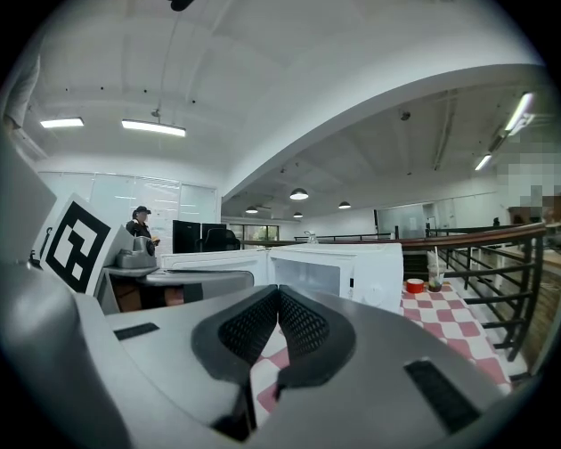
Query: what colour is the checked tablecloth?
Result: it's red and white.
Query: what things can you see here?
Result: gripper jaws, a black and white marker, a person in a cap, monitors, a white box-shaped thing, a red round container, a drink with a straw, a checked cloth, a railing, ceiling lights
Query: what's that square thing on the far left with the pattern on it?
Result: it's a black and white printed marker, like the ones used for tracking.
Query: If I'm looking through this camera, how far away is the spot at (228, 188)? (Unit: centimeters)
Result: 314
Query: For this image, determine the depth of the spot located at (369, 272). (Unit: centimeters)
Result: 23
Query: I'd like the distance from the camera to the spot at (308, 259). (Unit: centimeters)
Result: 38
